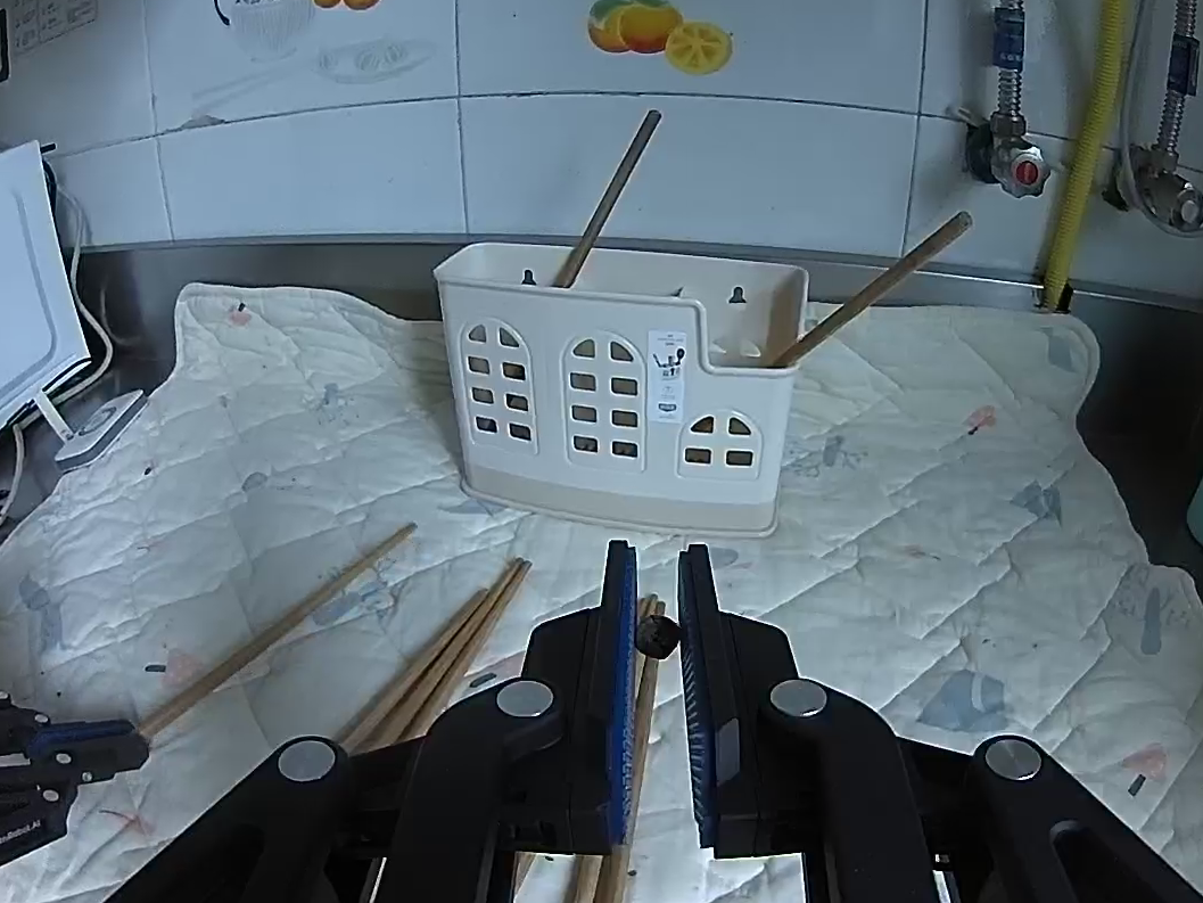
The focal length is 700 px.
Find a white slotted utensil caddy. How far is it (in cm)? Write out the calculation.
Position in the image: (615, 397)
Endpoints: (450, 372), (789, 404)
Apparent size = sqrt((789 - 450)^2 + (404 - 372)^2) = 341 px
Real size ≈ 18.7 cm
Distance = focal length * real size / apparent size = 700 * 18.7 / 341 = 38.4 cm
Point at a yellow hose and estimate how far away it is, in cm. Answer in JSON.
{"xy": [1063, 253], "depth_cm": 44.8}
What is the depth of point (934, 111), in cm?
43.4
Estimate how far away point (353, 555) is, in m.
0.370
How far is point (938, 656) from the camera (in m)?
0.309
